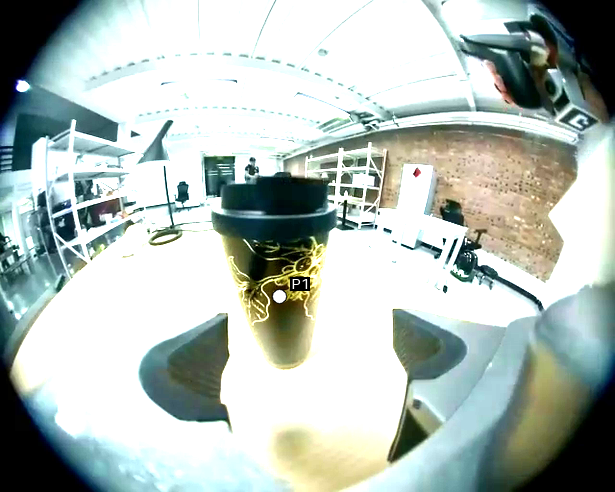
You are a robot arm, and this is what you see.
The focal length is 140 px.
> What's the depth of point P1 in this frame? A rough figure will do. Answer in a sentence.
The camera is 4 in from point P1.
